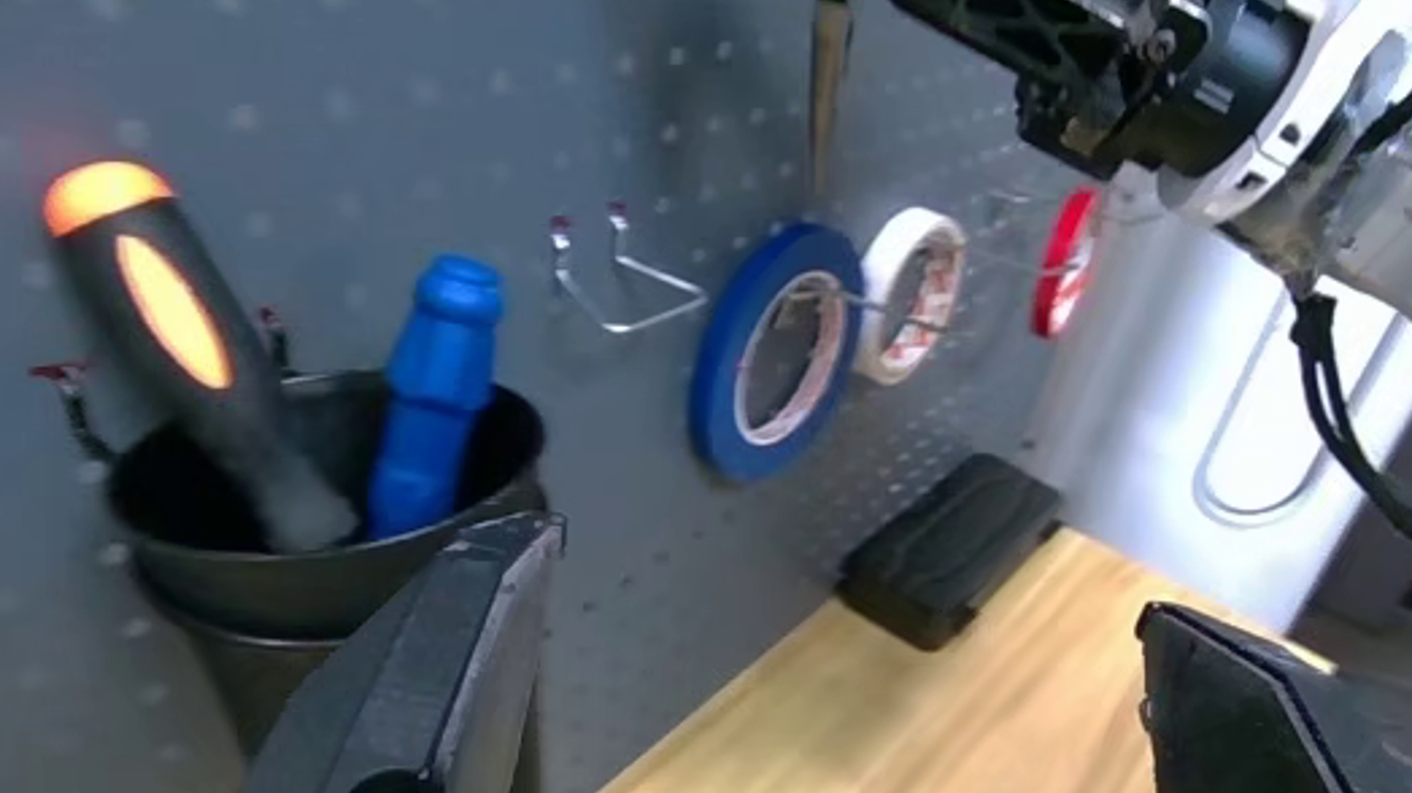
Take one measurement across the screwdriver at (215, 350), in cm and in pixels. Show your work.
Physical size ≈ 2.3 cm
Opposite edges: (149, 389), (251, 329)
Size in pixels = √((251 - 149)² + (389 - 329)²) = 118 px
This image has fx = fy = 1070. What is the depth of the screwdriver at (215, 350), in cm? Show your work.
Distance = focal length · physical size / size in pixels = 1070 · 2.3 / 118 = 20.9 cm
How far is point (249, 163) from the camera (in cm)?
24.3
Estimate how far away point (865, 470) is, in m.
0.637
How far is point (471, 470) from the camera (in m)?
0.257
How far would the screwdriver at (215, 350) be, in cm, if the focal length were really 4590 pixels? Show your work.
Distance = focal length · physical size / size in pixels = 4590 · 2.3 / 118 = 89.5 cm
